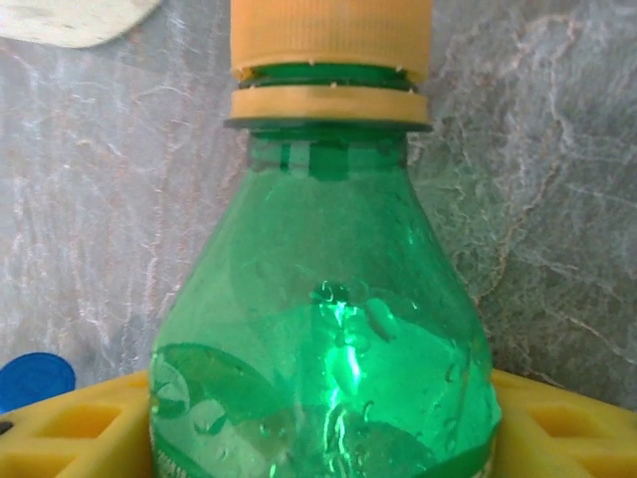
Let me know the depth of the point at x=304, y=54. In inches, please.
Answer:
2.4 in.
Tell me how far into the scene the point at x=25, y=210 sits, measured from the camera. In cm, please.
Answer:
21.9 cm.
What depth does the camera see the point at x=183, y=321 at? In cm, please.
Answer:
6.5 cm.
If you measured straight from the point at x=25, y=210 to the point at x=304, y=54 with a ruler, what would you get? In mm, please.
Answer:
230 mm.
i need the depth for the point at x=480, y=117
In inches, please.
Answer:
3.3 in.
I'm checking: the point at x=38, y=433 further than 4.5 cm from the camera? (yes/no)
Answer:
Yes.
